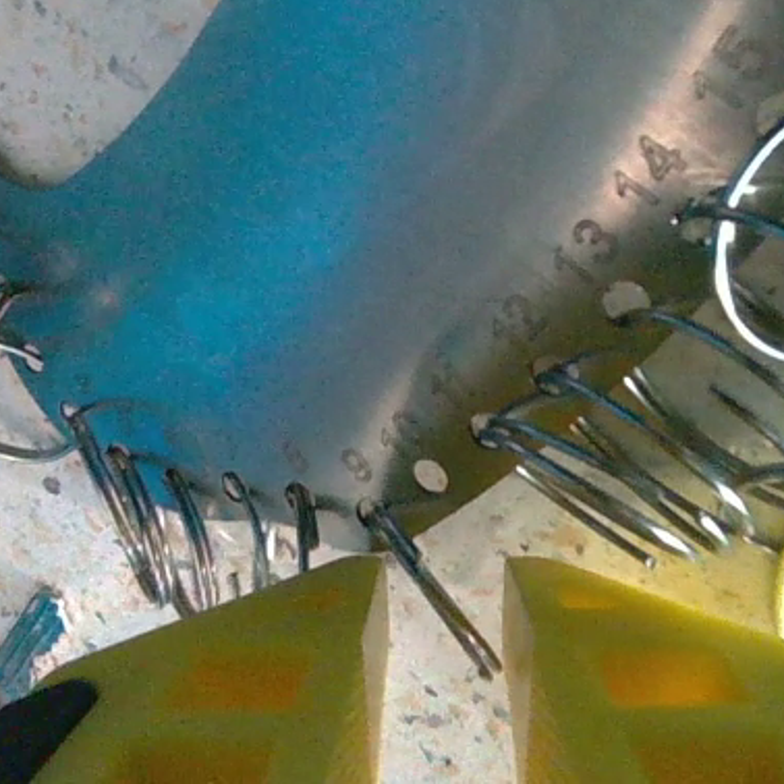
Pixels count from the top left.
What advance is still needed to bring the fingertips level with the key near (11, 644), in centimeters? 3.3
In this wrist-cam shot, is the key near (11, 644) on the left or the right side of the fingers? left
